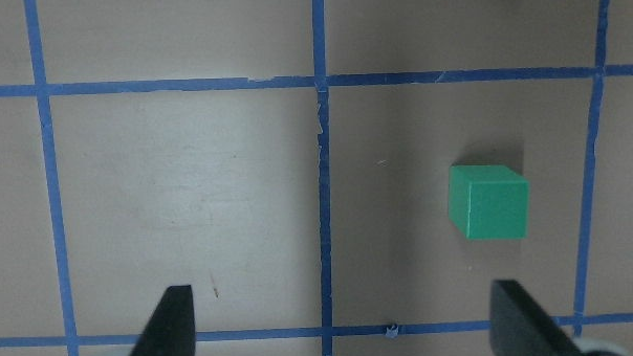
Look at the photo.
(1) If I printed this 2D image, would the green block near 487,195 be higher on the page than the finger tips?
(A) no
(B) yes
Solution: (B)
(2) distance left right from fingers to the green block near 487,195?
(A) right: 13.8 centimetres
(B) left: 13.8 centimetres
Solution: (A)
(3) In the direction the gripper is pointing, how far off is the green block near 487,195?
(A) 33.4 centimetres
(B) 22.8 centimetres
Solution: (B)
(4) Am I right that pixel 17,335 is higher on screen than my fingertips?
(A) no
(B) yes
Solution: (A)
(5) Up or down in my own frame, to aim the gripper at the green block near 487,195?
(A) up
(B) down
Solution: (B)
